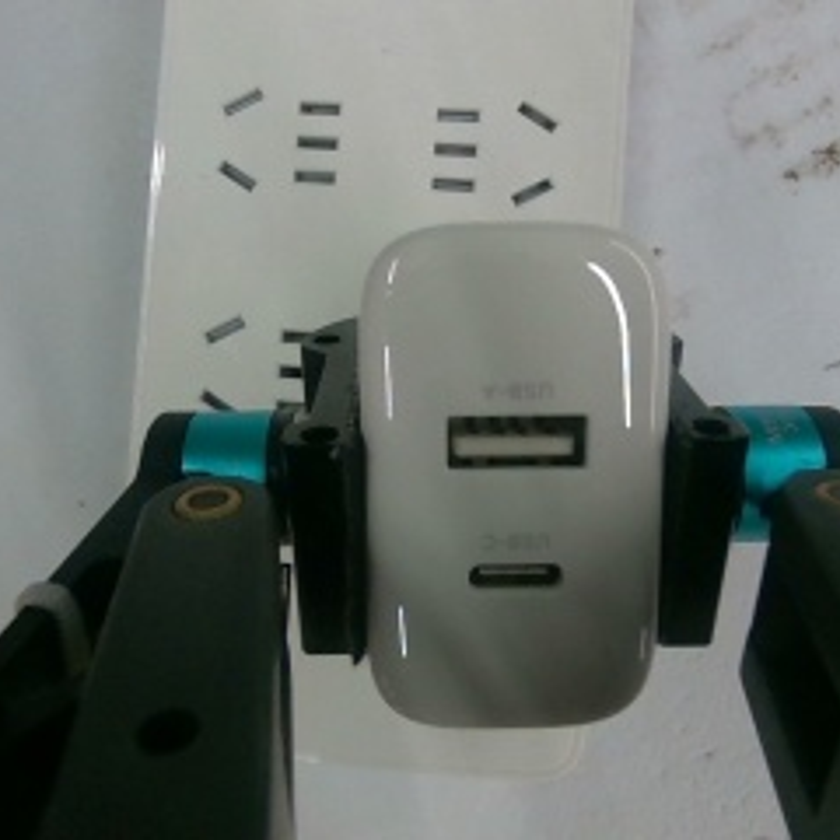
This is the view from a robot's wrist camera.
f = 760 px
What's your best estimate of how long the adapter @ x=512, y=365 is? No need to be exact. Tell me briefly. Measured along its longest side, the adapter @ x=512, y=365 is about 6 cm.
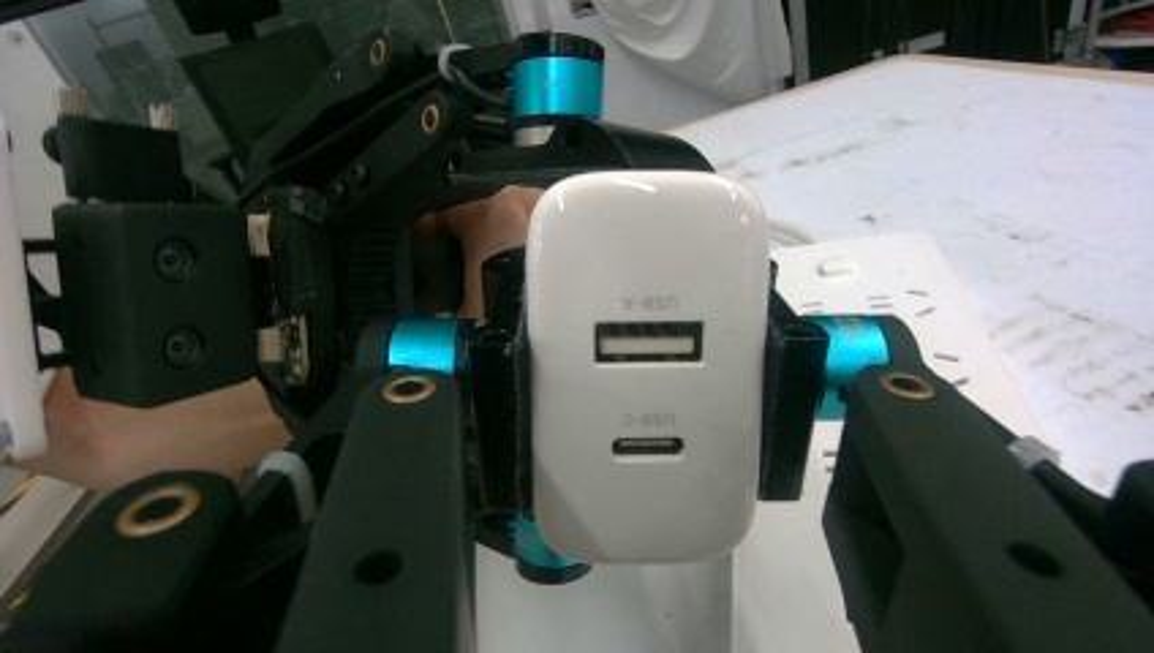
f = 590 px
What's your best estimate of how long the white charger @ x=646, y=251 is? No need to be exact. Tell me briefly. Measured along its longest side, the white charger @ x=646, y=251 is about 6 cm.
